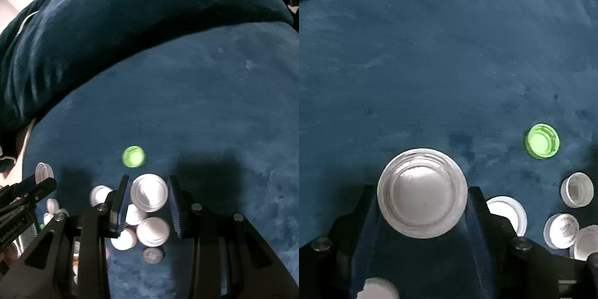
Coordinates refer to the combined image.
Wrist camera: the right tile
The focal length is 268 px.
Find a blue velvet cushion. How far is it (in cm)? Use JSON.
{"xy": [383, 62], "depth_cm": 25.6}
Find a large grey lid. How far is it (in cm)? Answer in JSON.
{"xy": [421, 192], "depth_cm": 12.3}
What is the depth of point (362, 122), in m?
0.23
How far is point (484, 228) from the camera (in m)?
0.09
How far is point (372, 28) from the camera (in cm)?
27.6
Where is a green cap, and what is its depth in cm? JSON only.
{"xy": [542, 140], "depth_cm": 23.7}
